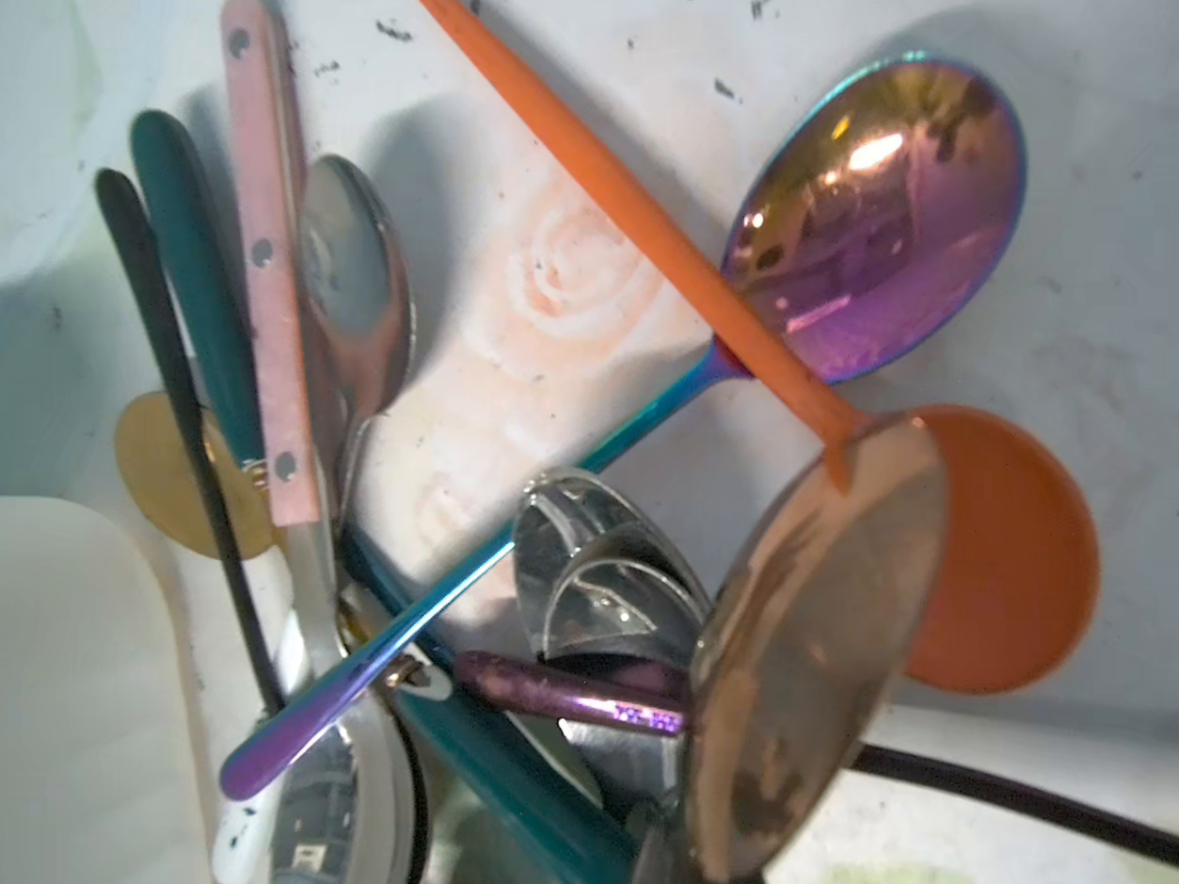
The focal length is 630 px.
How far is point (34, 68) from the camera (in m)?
0.184
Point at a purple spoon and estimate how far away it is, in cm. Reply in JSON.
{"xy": [882, 209], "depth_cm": 9.6}
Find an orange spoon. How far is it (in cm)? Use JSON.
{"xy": [1013, 601], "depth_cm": 9.9}
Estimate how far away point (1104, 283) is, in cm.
10.3
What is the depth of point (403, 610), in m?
0.149
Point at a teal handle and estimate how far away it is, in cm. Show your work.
Location: (167, 162)
Opposite edges: (151, 110), (253, 462)
Apparent span = √((253 − 151)² + (462 − 110)²) = 366 px
Real span ≈ 8.5 cm
Distance from the camera = focal length × real span / apparent span = 630 × 8.5 / 366 = 14.6 cm
